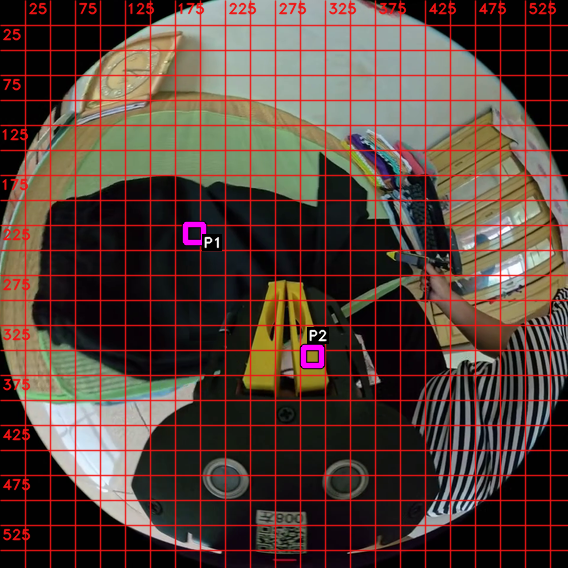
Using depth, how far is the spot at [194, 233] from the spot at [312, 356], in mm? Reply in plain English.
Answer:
I'd say 216 millimetres.
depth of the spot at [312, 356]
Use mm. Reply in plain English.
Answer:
I'd say 73 millimetres.
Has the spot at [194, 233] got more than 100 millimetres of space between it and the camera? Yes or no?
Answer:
yes
